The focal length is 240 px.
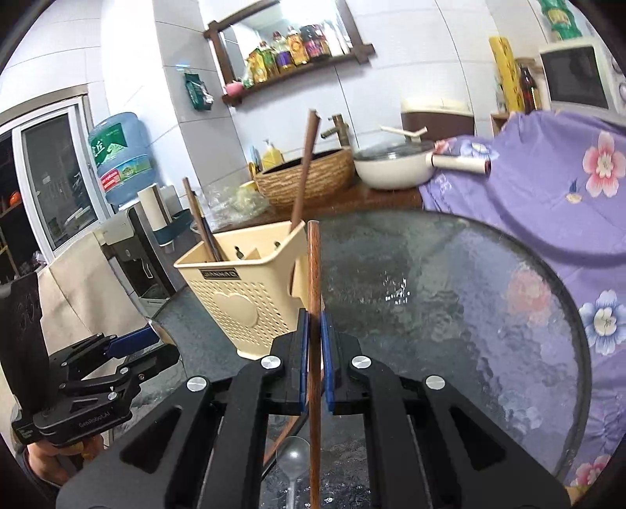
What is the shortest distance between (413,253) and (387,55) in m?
0.963

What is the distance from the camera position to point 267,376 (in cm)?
7.2

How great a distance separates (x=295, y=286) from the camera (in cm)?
20.7

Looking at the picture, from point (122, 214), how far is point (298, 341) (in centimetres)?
95.3

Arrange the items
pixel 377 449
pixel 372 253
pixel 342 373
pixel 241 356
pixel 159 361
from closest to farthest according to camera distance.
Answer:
pixel 377 449 < pixel 342 373 < pixel 159 361 < pixel 241 356 < pixel 372 253

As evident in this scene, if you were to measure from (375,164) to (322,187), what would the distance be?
198mm

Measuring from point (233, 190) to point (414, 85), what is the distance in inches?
36.78

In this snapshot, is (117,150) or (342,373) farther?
(117,150)

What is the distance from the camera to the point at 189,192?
27.0 centimetres

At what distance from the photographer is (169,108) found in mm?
725

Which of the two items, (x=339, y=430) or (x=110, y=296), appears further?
(x=110, y=296)

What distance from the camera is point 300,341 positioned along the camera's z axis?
0.302ft

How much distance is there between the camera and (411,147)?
636 millimetres

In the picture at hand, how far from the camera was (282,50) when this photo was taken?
2.583ft

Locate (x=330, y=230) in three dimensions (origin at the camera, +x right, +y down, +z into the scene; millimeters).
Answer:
(44, -57, 598)

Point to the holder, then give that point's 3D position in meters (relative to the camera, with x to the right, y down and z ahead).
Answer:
(242, 290), at (-0.063, 0.034, 0.208)

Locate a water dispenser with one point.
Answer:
[120,156]

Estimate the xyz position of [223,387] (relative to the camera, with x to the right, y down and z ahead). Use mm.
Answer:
(-31, 46, 69)

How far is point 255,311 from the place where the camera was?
0.726ft
